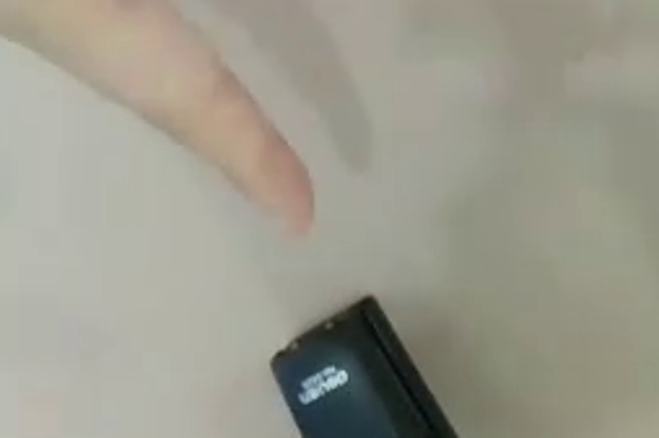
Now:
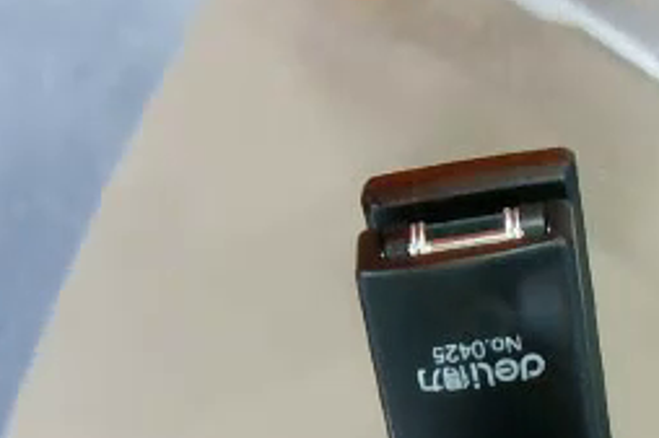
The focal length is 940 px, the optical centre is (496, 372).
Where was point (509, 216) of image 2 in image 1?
moved
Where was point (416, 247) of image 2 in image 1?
moved
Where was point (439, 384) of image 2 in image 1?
moved
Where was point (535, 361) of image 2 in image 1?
moved
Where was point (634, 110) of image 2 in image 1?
out of view
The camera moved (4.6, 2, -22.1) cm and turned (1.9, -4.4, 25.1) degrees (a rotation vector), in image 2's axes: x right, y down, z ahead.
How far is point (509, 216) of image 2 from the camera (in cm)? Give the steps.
Match in image 1: it moved, so can't triangulate
Estimated depth ~ 12.4 cm
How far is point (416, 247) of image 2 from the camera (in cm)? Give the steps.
Match in image 1: it moved, so can't triangulate
Estimated depth ~ 12.0 cm
